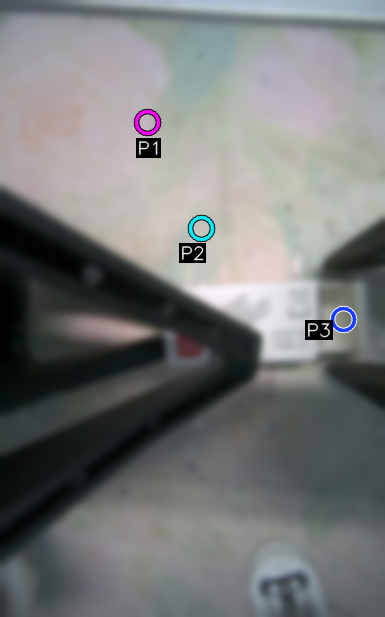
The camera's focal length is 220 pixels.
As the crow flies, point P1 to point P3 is twelve centimetres.
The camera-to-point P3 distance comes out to eight centimetres.
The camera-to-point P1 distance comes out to ten centimetres.
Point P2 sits ten centimetres from the camera.
